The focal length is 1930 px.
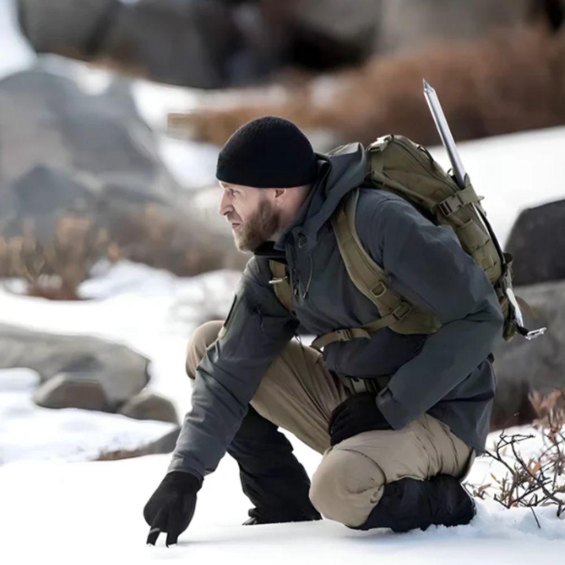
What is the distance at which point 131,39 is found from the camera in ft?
65.7

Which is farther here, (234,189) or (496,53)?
(496,53)

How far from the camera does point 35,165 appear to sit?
13.8 meters

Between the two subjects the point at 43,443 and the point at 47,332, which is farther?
the point at 47,332

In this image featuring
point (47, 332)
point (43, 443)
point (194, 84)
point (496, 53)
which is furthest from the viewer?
point (194, 84)

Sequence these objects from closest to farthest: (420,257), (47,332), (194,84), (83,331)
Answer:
(420,257), (47,332), (83,331), (194,84)

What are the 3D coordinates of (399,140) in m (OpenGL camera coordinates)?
(0.26, 0.32, -4.34)

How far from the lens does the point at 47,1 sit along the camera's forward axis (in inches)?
773

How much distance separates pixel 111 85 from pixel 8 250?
419 cm

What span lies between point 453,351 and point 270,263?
2.31 ft

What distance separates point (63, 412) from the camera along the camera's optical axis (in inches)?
320

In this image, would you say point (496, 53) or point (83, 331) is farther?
point (496, 53)

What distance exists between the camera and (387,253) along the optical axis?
3980mm

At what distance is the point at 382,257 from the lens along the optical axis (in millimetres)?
4059

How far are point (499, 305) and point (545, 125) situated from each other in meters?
10.3

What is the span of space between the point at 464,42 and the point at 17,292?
6882 millimetres

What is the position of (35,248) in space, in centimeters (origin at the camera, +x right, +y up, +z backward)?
(-161, 22, -1258)

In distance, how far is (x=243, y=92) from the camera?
19766 millimetres

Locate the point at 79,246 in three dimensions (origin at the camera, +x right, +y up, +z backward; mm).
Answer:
(-1341, 237, -12727)

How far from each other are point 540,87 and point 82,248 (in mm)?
4011

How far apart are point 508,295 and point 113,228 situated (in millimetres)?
9122

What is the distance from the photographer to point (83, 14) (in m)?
19.8

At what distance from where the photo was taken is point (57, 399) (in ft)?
26.8
